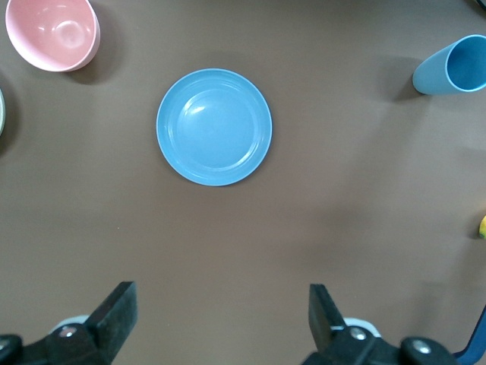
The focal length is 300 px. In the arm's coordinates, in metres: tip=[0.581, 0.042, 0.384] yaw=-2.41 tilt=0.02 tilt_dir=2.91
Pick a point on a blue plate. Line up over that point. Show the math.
Blue plate: pixel (213, 117)
Spot straight below the gripper: (235, 189)
Offset right in the image ≈ -0.036 m
Offset up in the image ≈ 0.130 m
Image right, in the arm's axes = (cos(yaw), sin(yaw)) = (cos(-2.41), sin(-2.41)) = (-0.744, -0.668)
Image up, in the arm's axes = (-sin(yaw), cos(yaw)) = (0.668, -0.744)
Move = offset right × image right + offset up × image up = -0.036 × (-0.744, -0.668) + 0.130 × (0.668, -0.744) = (0.114, -0.073) m
Goal = tip + move = (0.581, 0.042) + (0.114, -0.073) = (0.695, -0.031) m
Length of the move = √(0.114² + (-0.073)²) = 0.135 m
Lined up to begin with (within 0.02 m)? 0.135 ≥ 0.02, so no
